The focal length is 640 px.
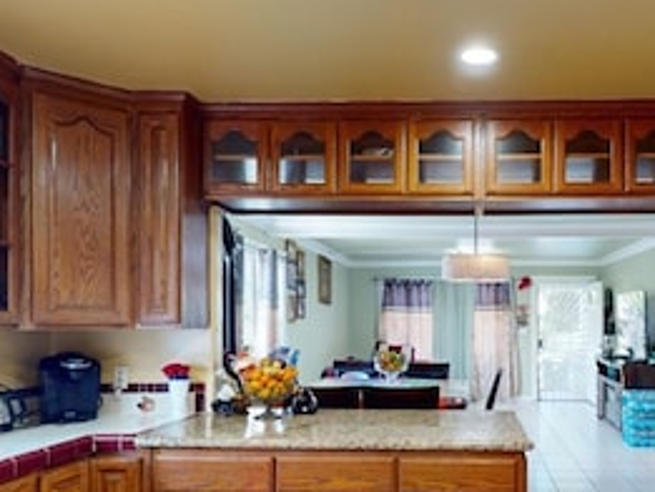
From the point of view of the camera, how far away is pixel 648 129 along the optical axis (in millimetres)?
2682

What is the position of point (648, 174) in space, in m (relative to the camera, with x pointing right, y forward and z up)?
(1.44, 2.68, 0.32)

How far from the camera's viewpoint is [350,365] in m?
7.80

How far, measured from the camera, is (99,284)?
299cm

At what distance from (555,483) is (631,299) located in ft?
12.3

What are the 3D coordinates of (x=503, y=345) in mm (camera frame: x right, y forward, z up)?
(2780, 9591, -1559)

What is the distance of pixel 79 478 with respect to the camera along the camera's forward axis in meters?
2.54

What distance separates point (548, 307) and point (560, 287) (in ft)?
1.23

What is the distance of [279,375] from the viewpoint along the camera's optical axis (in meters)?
3.03

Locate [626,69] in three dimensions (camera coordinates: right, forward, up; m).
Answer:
(1.16, 2.38, 0.68)

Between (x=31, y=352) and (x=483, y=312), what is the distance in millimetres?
7534

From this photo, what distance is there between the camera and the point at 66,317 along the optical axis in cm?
293

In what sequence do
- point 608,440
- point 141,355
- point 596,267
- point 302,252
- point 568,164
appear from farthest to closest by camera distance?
point 596,267 > point 302,252 > point 608,440 > point 141,355 > point 568,164

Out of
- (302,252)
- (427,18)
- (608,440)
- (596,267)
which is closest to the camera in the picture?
(427,18)

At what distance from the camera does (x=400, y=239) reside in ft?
24.0

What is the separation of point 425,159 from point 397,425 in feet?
3.92

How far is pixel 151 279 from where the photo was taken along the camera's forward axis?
3032mm

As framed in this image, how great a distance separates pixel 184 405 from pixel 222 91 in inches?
56.4

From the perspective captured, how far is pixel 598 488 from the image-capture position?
14.9 ft

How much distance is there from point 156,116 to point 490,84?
1469 millimetres

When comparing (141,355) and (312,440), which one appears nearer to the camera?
(312,440)

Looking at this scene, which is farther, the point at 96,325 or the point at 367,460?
the point at 96,325
